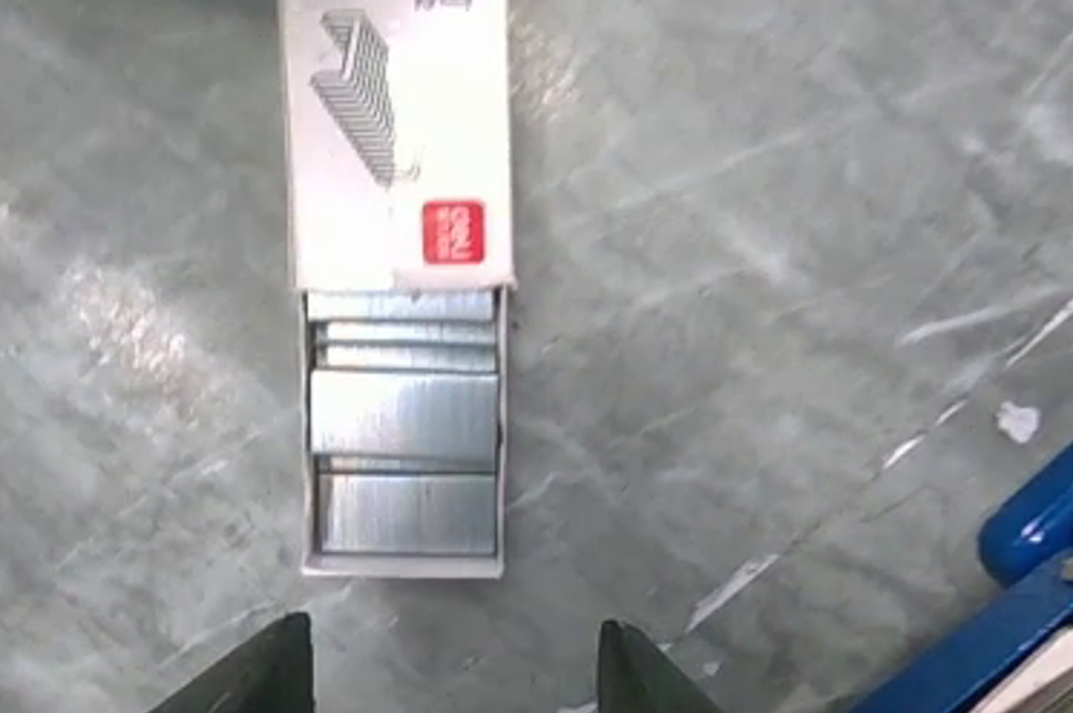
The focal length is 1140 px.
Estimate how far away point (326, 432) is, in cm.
17.1
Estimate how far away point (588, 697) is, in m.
0.186
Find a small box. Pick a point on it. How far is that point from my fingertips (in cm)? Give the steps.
Where the fingertips would meet: at (449, 651), depth ~ 14.9 cm
Small box: at (395, 50), depth ~ 15.3 cm
Forward = object depth - fingertip depth = 15.3 - 14.9 = 0.4 cm
Right of the fingertips ~ -0.8 cm
Down from the fingertips ~ -8.1 cm
Straight-line distance = sqrt(forward**2 + right**2 + down**2) = sqrt(0.4**2 + (-0.8)**2 + (-8.1)**2) = 8.1 cm
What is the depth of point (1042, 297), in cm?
17.2
